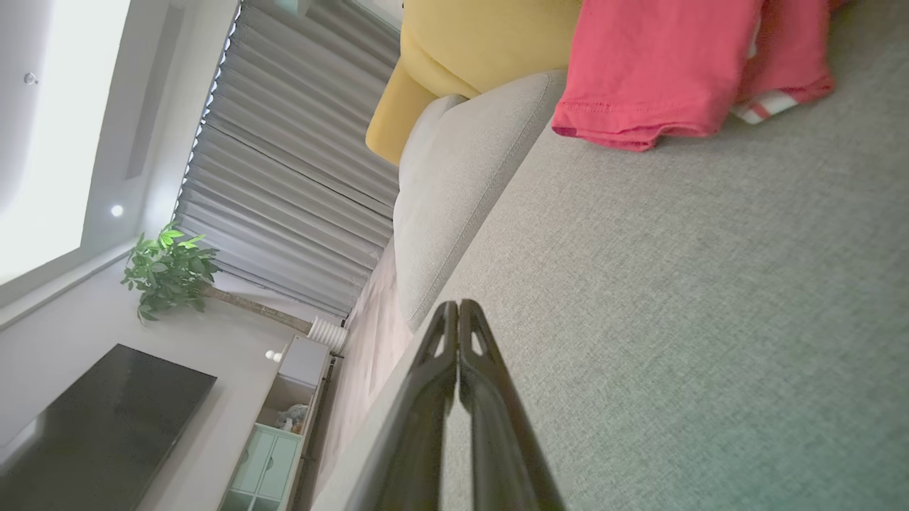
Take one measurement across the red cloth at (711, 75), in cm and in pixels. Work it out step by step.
Real size: about 14.2 cm
Edges: (567, 75), (830, 75)
Apparent size = 830 - 567 = 263 px
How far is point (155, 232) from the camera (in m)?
3.504
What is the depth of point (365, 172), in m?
3.548
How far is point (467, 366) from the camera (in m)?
0.078
